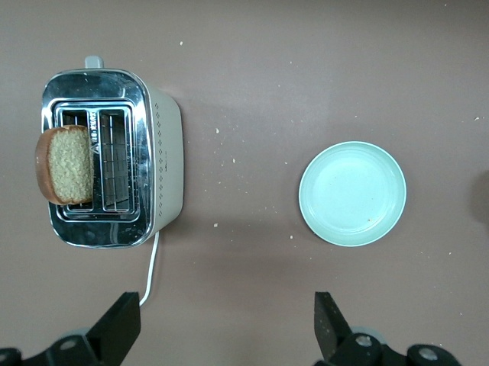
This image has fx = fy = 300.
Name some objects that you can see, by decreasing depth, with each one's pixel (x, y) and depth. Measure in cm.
light turquoise plate: [353, 193], 56.3 cm
white and chrome toaster: [134, 128], 39.1 cm
bread slice: [64, 167], 37.8 cm

